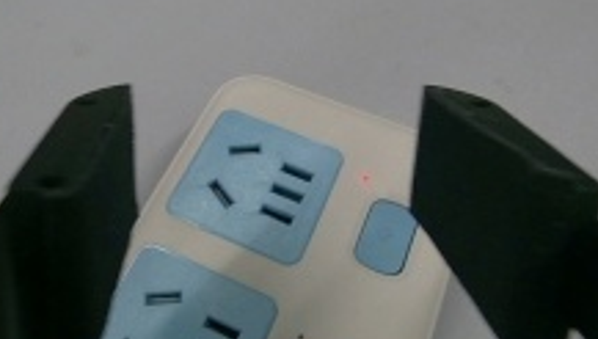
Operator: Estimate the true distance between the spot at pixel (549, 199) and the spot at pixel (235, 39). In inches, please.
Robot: In the real scene, the spot at pixel (549, 199) and the spot at pixel (235, 39) are separated by 5.8 inches, point to point.
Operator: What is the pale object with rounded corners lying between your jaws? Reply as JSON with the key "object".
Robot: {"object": "power strip"}
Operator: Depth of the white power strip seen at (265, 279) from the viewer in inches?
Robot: The photo places the white power strip seen at (265, 279) at a depth of 5.4 inches.
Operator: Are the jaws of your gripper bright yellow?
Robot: No, they're black.
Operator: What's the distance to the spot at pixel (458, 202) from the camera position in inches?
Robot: In camera coordinates, the spot at pixel (458, 202) has a depth of 3.8 inches.
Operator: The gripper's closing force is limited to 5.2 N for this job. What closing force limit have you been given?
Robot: 5.2 N
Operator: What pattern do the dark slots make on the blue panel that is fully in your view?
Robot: Three parallel slots sit in a stack on one side, with two slots angled differently from each other on the other side.
